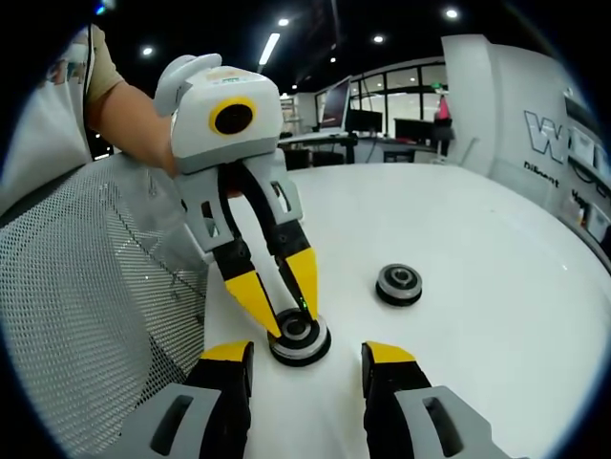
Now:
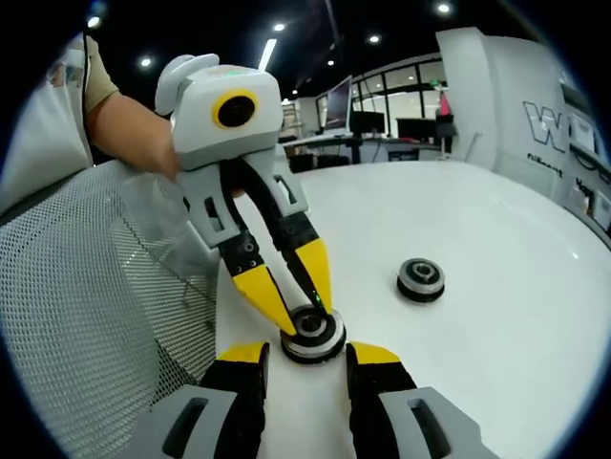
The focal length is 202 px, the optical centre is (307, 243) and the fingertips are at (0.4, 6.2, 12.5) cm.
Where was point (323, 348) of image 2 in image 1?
[306, 350]
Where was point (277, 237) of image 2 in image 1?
[270, 241]
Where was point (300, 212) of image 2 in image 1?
[294, 220]
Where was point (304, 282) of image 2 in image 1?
[293, 287]
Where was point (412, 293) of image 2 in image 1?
[390, 297]
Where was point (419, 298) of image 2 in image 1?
[396, 302]
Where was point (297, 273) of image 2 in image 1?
[287, 278]
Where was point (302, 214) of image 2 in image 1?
[295, 222]
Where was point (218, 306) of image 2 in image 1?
[207, 302]
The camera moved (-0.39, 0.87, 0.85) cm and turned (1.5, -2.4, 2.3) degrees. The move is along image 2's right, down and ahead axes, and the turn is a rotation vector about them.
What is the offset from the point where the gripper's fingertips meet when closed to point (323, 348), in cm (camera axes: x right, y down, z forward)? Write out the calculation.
Match in image 1: (306, 350)
Lens distortion: small
With the camera's turn undone = (306, 350) rotated by (-1.5, 2.4, -2.3) degrees = (319, 357)
Shift in y = 357 - 348 = 9 px, too small to triangulate
Depth ~ 10.6 cm
Right of the camera ~ 0.9 cm
Down from the camera ~ 6.1 cm
Offset = (right, down, depth) - fingertips = (0.9, 6.1, 10.6) - (0.4, 6.2, 12.5) = (0.5, -0.1, -1.9) cm
Between the fingers? yes
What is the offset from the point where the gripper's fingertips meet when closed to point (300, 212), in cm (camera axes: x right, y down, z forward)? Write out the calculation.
Match in image 1: (294, 220)
Lens distortion: small
With the camera's turn undone = (294, 220) rotated by (-1.5, 2.4, -2.3) degrees = (302, 226)
Shift in y = 226 - 212 = 14 px
Pixels from centre = 226 - 243 = -17 px
Depth = (focal length * move down - pixels from centre * move ahead) / shift = (202 * 0.87 - (-17) * 0.85) / 14 = (175.74 - (-14.45)) / 14 = 190.19 / 14 = 13.6 cm
Right of the camera = (x - centre x) * depth / focal length = (300 - 307) * 13.6 / 202 = -0.5 cm
Down from the camera = (y - centre y) * depth / focal length = (212 - 243) * 13.6 / 202 = -2.1 cm
Offset = (right, down, depth) - fingertips = (-0.5, -2.1, 13.6) - (0.4, 6.2, 12.5) = (-0.9, -8.3, 1.1) cm
Between the fingers? no
